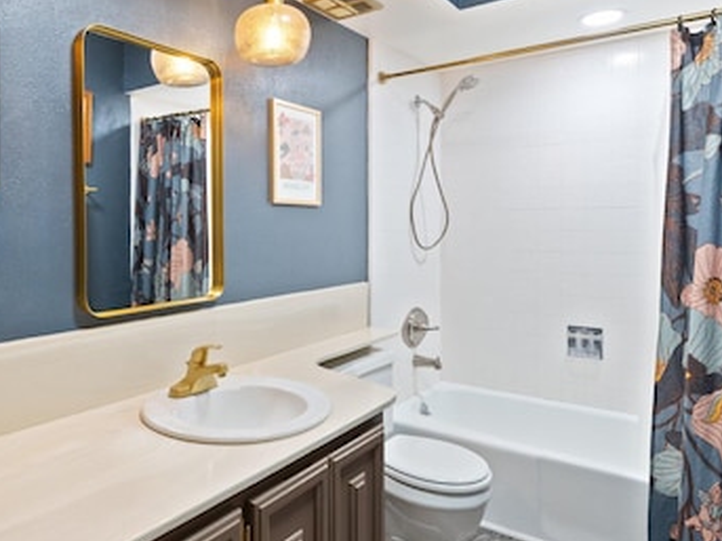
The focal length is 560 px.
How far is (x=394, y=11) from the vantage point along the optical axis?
2290 mm

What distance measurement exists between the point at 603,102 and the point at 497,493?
188 centimetres

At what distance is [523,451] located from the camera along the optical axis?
2498 mm

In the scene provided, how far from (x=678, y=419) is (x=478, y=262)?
121 cm

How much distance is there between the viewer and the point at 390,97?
2.80 metres

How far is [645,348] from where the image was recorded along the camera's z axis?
111 inches

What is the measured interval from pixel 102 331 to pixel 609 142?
2.46m

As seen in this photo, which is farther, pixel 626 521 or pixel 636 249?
pixel 636 249

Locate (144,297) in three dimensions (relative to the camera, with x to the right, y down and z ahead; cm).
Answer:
(-65, 8, 160)

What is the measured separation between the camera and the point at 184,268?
1.73m

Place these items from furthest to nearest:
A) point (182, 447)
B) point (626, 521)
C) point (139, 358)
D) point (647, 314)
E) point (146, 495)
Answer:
point (647, 314)
point (626, 521)
point (139, 358)
point (182, 447)
point (146, 495)

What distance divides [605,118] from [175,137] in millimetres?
2104

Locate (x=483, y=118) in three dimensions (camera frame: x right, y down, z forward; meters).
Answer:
(0.65, -0.84, 3.12)

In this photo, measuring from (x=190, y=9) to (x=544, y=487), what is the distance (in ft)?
7.45

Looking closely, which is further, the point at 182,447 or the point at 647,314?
the point at 647,314

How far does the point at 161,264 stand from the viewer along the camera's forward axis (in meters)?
1.65

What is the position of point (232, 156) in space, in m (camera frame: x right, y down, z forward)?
(-0.46, -0.40, 1.90)

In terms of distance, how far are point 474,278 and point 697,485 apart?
1.34 metres

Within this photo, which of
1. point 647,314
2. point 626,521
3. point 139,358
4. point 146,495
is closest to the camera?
point 146,495

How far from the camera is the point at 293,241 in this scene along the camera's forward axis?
2191 mm

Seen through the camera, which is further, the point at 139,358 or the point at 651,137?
the point at 651,137

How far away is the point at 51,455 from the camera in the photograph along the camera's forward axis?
117 cm

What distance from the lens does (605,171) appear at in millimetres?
2853
